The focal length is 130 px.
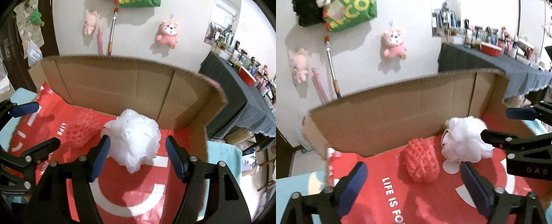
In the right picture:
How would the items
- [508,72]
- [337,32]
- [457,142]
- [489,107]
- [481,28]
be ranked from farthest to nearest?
1. [481,28]
2. [337,32]
3. [508,72]
4. [489,107]
5. [457,142]

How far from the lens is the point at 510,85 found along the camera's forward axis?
23.59 inches

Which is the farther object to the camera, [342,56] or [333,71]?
[342,56]

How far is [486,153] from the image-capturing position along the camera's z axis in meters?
0.192

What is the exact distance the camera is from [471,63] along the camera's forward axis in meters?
0.772

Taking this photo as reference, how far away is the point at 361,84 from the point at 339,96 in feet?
0.817

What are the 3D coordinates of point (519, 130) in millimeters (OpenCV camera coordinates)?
(216, 29, 202)

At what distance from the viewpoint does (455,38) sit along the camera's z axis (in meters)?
0.945

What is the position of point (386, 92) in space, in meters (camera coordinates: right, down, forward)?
(-0.037, -0.027, 0.177)

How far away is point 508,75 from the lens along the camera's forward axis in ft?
1.799

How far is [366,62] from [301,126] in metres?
0.914

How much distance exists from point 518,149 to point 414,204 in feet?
0.543

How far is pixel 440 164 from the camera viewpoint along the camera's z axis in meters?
0.220

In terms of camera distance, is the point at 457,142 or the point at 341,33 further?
the point at 341,33

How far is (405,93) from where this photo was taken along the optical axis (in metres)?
0.189

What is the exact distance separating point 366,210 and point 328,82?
1050 millimetres

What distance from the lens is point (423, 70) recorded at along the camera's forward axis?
1.149 metres

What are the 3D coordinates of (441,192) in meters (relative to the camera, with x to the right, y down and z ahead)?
(0.046, 0.128, 0.179)

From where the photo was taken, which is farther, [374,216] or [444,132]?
[444,132]

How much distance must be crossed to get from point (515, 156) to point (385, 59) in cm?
105.1

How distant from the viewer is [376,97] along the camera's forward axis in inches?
6.92

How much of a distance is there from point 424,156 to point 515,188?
0.196 m

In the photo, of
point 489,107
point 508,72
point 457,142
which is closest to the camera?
point 457,142
